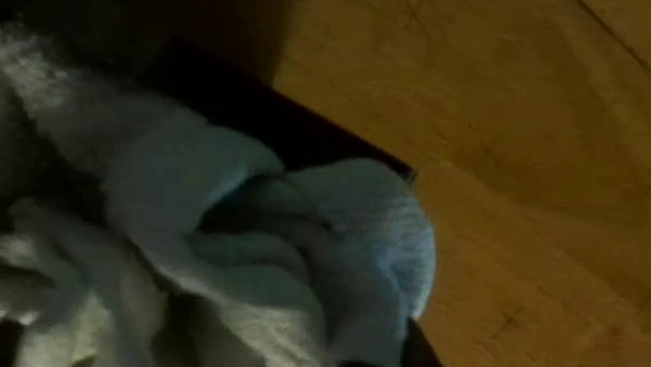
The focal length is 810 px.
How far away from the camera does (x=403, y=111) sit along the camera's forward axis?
314 mm

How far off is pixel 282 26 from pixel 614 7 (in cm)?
13.1

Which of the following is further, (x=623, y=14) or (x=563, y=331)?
(x=563, y=331)

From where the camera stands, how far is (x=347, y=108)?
0.306 meters

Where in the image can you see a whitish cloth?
(170, 179)

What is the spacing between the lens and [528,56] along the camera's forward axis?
325 mm

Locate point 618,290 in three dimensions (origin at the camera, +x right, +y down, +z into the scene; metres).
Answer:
(0.125, 0.047, 0.362)

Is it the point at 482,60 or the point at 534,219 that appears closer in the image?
the point at 482,60

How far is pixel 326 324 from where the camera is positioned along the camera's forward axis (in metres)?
0.159

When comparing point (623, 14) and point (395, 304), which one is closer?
point (395, 304)

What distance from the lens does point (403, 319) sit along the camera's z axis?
0.163 metres

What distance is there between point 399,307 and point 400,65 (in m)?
0.161

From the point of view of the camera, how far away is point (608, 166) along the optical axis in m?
0.347

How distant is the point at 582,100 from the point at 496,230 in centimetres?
6.0

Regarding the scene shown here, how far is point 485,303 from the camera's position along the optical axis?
1.128ft

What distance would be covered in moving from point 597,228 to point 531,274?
3.3cm

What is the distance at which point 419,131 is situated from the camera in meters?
0.318

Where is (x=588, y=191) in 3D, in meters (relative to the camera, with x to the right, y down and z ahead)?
(0.107, 0.004, 0.347)
